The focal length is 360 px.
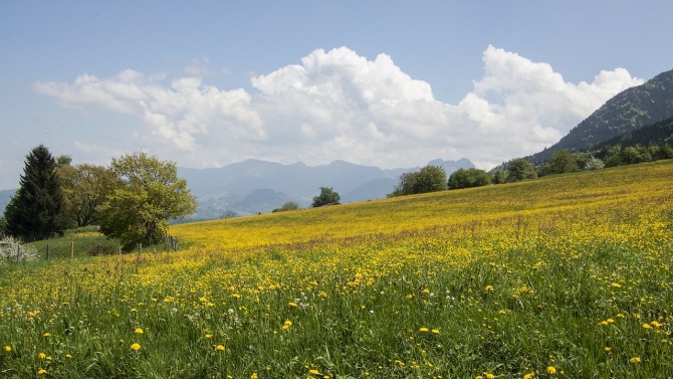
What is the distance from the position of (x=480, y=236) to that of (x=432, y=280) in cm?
989

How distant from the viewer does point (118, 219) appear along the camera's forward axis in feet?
123

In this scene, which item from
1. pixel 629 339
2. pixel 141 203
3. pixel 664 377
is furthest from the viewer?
pixel 141 203

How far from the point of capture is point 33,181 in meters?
59.6

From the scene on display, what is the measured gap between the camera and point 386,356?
398cm

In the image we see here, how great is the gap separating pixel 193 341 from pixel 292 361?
163 centimetres

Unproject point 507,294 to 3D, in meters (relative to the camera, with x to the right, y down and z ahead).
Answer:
(2.66, 1.62, 5.60)

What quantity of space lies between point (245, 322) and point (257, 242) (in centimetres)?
2349

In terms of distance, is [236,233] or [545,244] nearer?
[545,244]

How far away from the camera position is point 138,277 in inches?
416

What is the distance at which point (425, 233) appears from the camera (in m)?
19.3

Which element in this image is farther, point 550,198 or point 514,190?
point 514,190

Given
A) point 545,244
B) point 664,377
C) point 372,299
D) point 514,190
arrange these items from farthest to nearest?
point 514,190 > point 545,244 > point 372,299 > point 664,377

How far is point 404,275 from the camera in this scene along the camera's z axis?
7.18 metres

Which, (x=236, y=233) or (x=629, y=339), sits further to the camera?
(x=236, y=233)

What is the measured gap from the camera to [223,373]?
385 centimetres

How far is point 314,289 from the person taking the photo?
610 cm

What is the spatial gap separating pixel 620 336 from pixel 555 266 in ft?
11.4

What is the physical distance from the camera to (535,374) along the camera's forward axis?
11.2 feet

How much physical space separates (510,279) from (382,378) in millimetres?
3712

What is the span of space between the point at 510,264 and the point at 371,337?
4.74 meters

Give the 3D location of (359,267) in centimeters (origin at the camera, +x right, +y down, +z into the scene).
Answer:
(53, 185, 851)

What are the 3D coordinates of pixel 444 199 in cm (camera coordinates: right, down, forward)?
(1683, 157, 5609)
